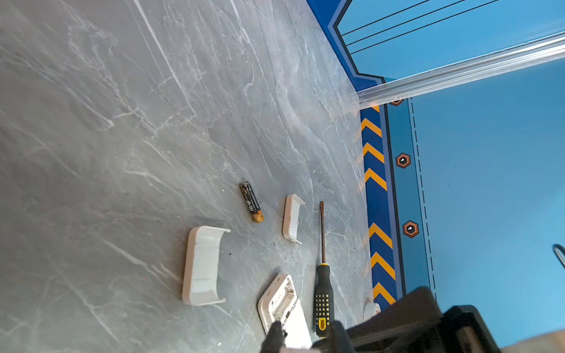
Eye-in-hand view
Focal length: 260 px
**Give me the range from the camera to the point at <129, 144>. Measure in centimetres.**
18.4 cm

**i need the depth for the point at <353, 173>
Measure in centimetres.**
65.0 cm

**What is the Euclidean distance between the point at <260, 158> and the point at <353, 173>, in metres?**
0.397 m

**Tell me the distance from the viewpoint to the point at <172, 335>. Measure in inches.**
7.4 in

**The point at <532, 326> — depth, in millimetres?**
554 mm

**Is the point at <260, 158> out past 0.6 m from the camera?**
No

